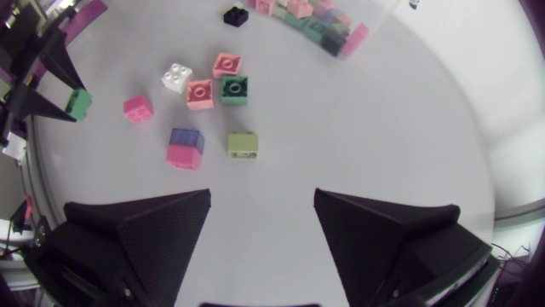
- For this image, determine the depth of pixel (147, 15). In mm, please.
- 291 mm
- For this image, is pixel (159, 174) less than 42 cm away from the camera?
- Yep
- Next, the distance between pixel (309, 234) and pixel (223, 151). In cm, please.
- 14.0 cm
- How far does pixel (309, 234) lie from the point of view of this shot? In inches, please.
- 8.0 in
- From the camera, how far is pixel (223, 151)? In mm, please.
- 223 mm
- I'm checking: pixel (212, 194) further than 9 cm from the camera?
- Yep
